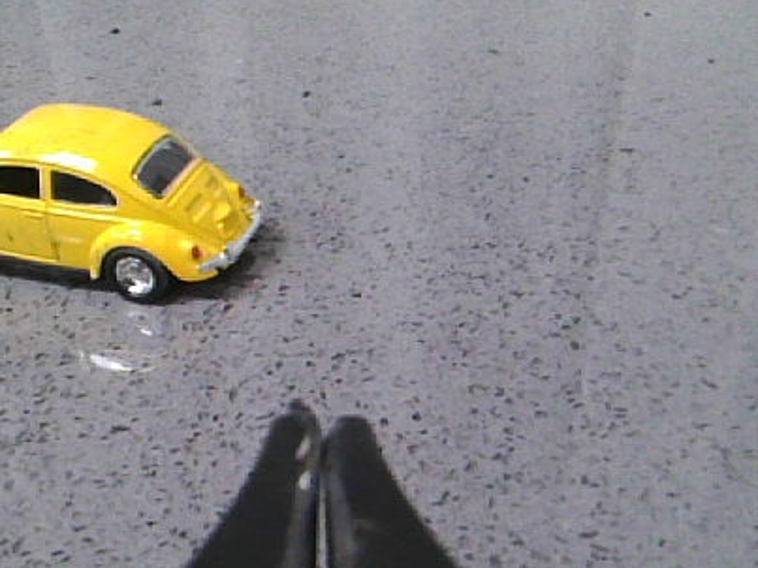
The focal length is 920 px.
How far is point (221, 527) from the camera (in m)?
0.086
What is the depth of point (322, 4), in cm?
46.7
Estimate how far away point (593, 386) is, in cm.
21.8
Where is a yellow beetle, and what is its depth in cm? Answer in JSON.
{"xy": [96, 190], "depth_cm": 24.6}
